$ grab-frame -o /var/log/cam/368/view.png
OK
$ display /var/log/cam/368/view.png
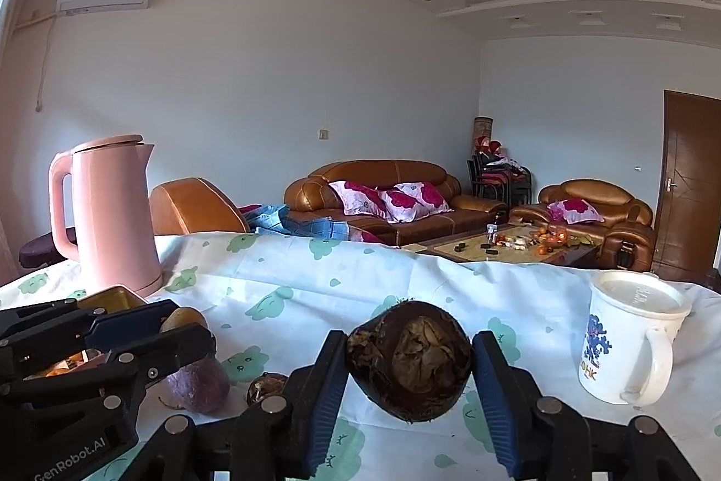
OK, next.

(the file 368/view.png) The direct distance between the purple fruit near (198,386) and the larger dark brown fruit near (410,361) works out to 18.2 cm.
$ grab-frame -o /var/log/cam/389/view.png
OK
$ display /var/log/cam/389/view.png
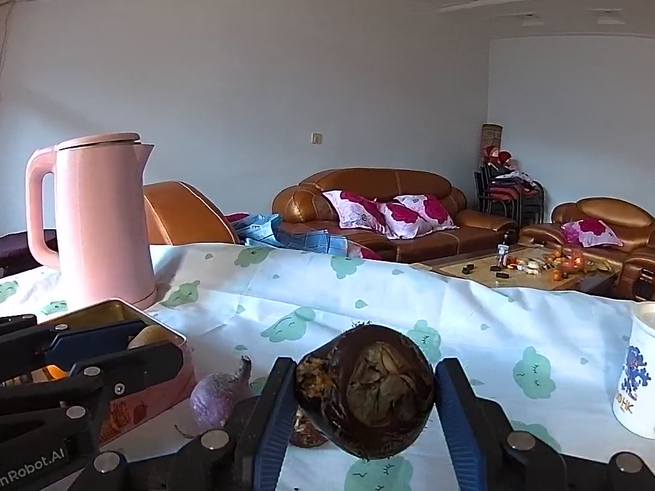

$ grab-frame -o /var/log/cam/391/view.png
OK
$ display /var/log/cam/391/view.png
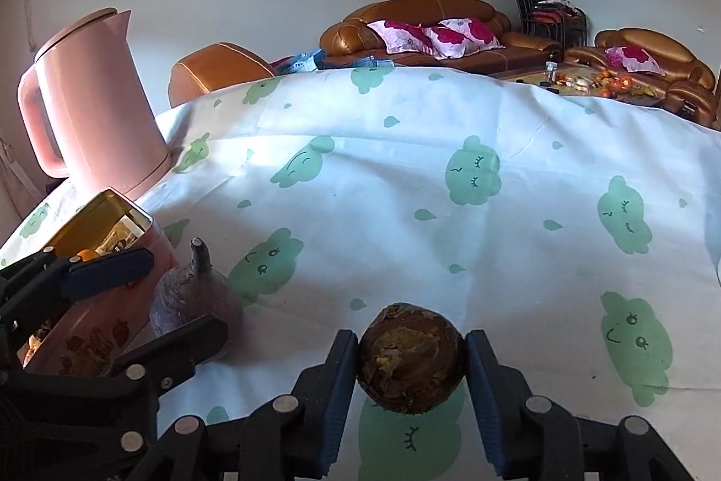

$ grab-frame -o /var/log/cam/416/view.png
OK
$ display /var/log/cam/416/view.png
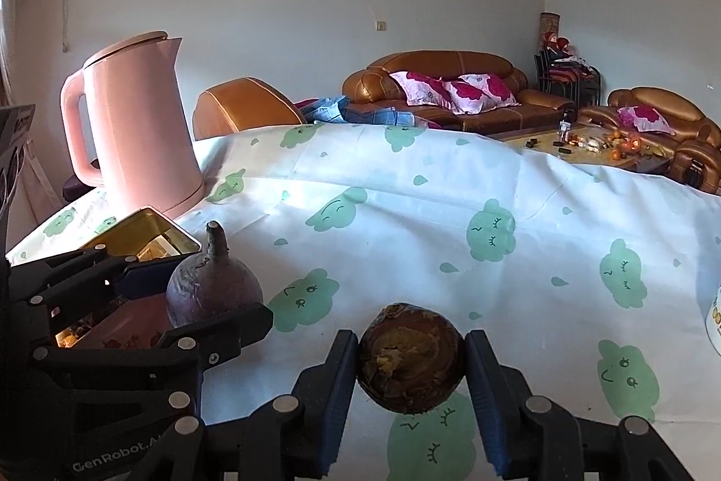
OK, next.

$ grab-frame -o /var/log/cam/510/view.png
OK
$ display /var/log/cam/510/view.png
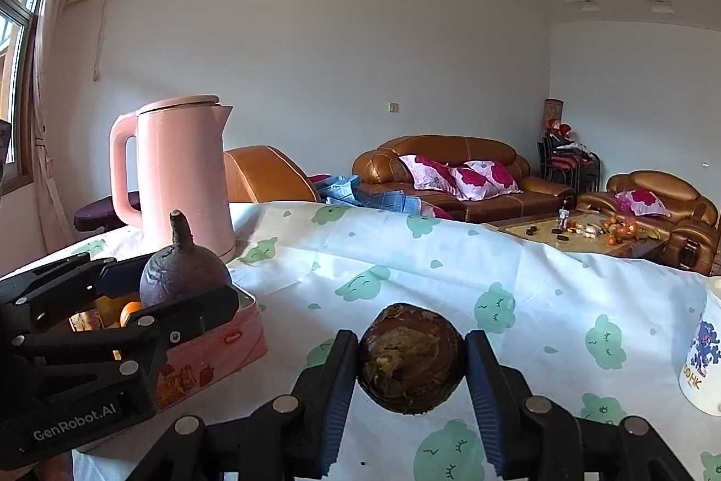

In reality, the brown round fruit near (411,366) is 3.7 cm wide.
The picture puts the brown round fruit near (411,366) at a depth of 10.4 cm.
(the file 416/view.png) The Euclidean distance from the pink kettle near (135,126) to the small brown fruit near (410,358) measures 38.1 cm.
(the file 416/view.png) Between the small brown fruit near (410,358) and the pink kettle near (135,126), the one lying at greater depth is the pink kettle.
